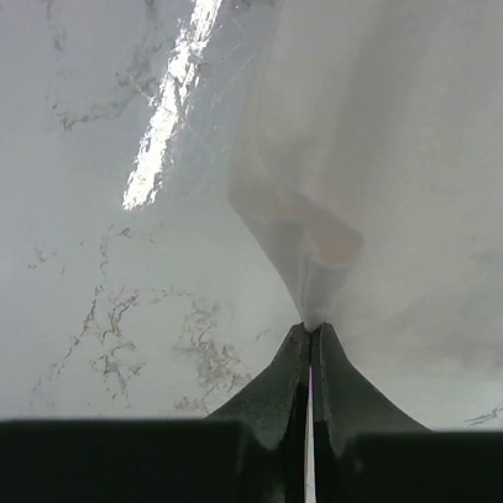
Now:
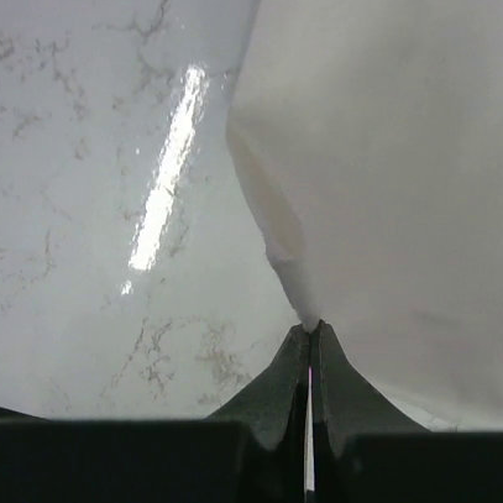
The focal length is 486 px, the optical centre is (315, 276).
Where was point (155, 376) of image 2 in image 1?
[113, 369]
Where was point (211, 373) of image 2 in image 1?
[196, 370]
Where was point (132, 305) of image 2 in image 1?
[79, 266]
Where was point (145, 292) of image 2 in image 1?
[98, 247]
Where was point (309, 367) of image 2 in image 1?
on the gripper
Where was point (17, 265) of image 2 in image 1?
out of view
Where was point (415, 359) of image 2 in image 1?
[489, 367]
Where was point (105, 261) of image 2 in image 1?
[34, 195]
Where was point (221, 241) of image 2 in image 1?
[220, 175]
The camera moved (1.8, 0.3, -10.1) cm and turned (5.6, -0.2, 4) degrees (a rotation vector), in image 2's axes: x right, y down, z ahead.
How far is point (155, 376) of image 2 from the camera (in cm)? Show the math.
In image 1: (113, 369)
Lens distortion: small
With the camera's turn undone = (113, 369) rotated by (-5.6, 0.2, -4) degrees = (119, 433)
Shift in y = 433 - 376 = 57 px
Pixels from centre = 433 - 276 = 157 px
Depth = (focal length * move down - pixels from centre * move ahead) / shift = (486 * 0.3 - 157 * (-10.1)) / 57 = (145.8 - (-1585.7)) / 57 = 1731.5 / 57 = 30.4 cm
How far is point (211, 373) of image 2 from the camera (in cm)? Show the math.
In image 1: (196, 370)
Lens distortion: small
With the camera's turn undone = (196, 370) rotated by (-5.6, 0.2, -4) degrees = (204, 429)
Shift in y = 429 - 373 = 56 px
Pixels from centre = 429 - 276 = 153 px
Depth = (focal length * move down - pixels from centre * move ahead) / shift = (486 * 0.3 - 153 * (-10.1)) / 56 = (145.8 - (-1545.3)) / 56 = 1691.1 / 56 = 30.2 cm
